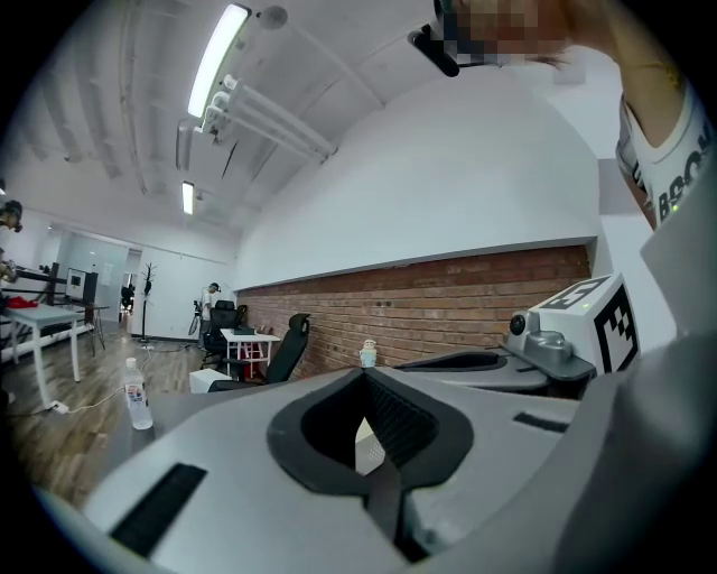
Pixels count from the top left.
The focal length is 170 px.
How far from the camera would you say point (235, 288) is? 3504 mm.
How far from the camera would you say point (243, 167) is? 2123 mm.
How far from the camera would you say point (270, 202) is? 2760 mm.
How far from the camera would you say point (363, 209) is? 1135 mm.
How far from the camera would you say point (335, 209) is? 1351 mm.
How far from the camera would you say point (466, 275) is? 776 mm.
